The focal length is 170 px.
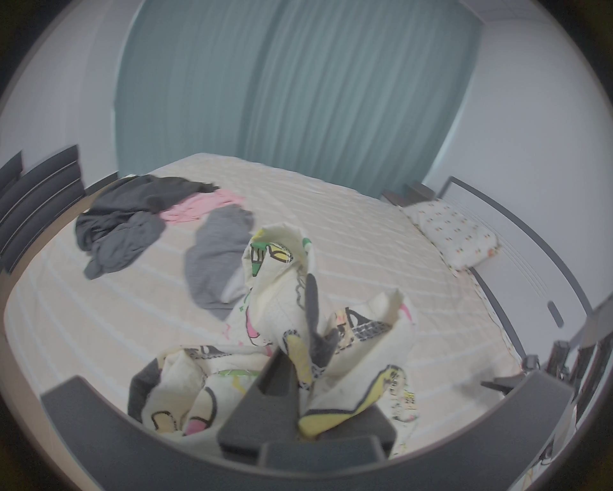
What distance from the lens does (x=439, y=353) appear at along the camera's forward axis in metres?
0.31

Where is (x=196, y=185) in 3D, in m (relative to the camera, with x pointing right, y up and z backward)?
(-0.350, 0.193, -0.455)

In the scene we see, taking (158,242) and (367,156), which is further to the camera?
(367,156)

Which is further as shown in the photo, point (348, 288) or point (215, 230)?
point (348, 288)

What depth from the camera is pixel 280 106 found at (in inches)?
41.08

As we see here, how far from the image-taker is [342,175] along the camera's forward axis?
143.5 centimetres

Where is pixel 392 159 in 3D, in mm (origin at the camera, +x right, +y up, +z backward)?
(809, 803, -1332)

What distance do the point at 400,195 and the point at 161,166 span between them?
251.6 centimetres

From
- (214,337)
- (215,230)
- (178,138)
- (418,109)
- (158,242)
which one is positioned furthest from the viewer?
(178,138)

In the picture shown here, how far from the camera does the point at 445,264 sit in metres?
0.72

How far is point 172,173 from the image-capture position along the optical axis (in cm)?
65.3

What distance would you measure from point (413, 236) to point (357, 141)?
929mm

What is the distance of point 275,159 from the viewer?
4.345ft

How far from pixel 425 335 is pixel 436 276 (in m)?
0.36

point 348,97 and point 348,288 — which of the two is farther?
point 348,97

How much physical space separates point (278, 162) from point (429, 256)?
132.1 cm

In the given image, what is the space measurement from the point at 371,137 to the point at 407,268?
1.20m

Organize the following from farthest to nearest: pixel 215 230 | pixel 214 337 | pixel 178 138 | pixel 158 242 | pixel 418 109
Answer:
pixel 178 138
pixel 418 109
pixel 158 242
pixel 215 230
pixel 214 337

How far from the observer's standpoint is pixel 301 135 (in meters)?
1.20

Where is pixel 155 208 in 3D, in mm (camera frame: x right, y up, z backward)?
(-421, 104, -357)

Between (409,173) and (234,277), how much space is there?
5.933 ft

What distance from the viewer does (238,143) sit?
118.7 centimetres

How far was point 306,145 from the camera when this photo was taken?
1258 mm
